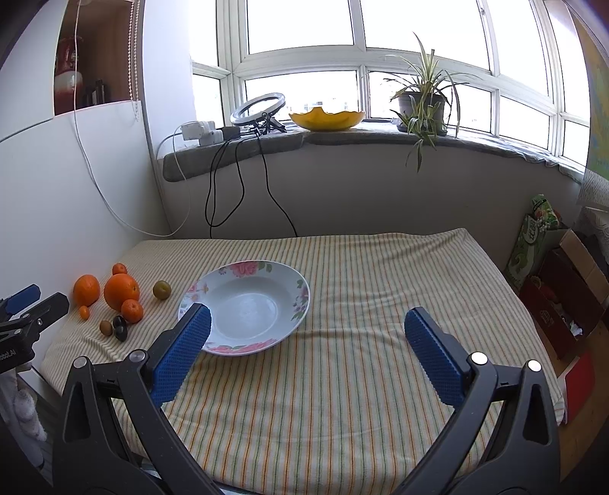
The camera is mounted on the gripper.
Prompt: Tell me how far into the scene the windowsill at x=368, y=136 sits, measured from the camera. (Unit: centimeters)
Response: ~49.4 cm.

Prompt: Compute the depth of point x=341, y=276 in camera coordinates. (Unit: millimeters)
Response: ~360 mm.

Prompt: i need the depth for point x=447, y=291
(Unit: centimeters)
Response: ~30.0 cm.

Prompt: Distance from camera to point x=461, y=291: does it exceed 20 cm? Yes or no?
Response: Yes.

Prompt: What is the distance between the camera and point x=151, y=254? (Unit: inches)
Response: ~18.2 in.

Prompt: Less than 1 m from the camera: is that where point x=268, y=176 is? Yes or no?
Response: Yes.

